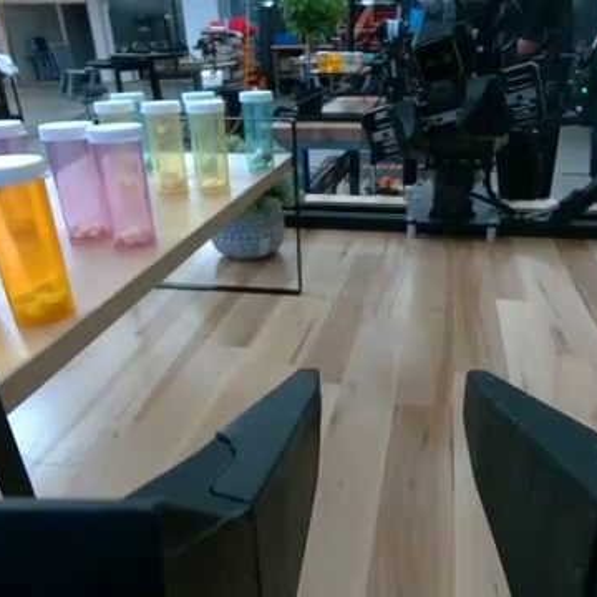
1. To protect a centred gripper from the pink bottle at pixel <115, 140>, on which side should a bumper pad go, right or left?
Left
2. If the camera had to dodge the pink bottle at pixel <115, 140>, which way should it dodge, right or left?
Right
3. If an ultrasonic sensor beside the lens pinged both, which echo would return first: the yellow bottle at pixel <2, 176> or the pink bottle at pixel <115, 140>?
The yellow bottle
